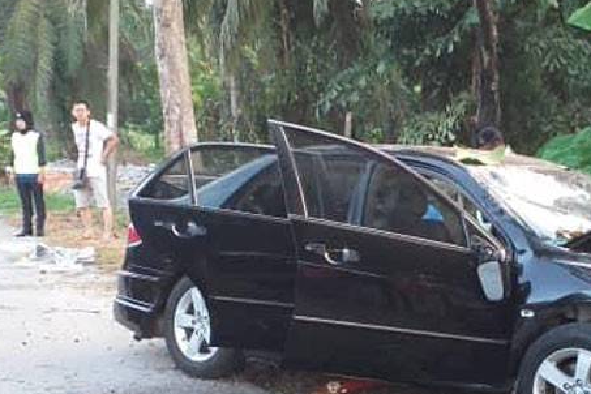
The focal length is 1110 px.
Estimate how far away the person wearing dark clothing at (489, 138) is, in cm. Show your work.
Endpoints: (476, 140), (505, 140)
Physical span ~ 27.7 cm
Span in pixels = 505 - 476 = 29 px
Distance = focal length * physical span / span in pixels = 1110 * 27.7 / 29 = 1060.2 cm
